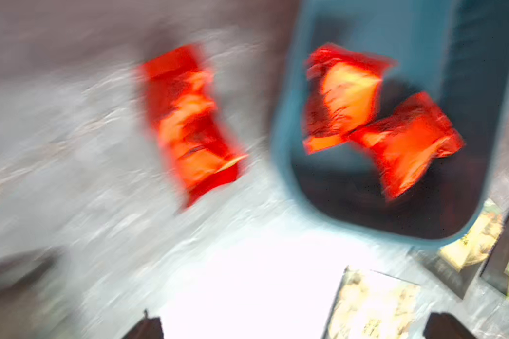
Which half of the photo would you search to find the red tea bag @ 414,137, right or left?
Right.
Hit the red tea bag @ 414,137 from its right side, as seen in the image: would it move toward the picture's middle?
Yes.
